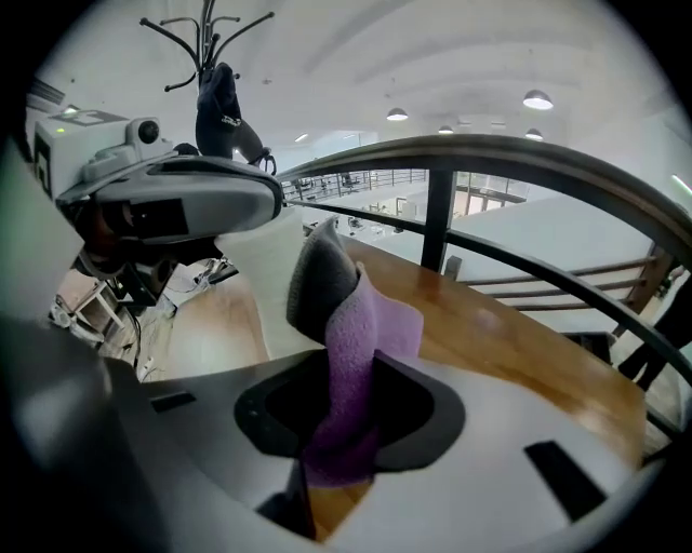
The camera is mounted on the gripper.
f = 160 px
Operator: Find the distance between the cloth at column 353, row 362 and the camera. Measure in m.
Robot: about 0.087 metres
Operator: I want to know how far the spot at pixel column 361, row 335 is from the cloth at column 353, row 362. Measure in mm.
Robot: about 17 millimetres
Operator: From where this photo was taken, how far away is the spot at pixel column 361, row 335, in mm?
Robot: about 92 millimetres
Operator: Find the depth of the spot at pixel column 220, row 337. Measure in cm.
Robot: about 26.8 centimetres
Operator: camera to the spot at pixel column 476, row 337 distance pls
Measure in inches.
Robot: about 8.8 inches
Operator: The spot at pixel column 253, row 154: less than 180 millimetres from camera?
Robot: no
